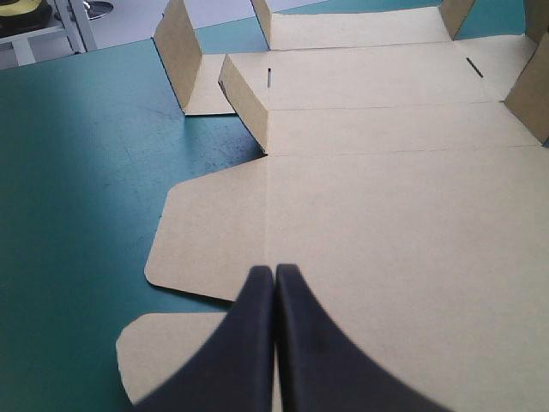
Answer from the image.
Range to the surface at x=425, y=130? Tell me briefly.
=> It's roughly 0.462 m from the lens.
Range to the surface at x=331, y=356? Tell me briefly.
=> It's roughly 0.073 m from the lens.
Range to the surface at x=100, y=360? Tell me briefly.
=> It's roughly 0.283 m from the lens.
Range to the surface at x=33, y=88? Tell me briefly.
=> It's roughly 0.587 m from the lens.
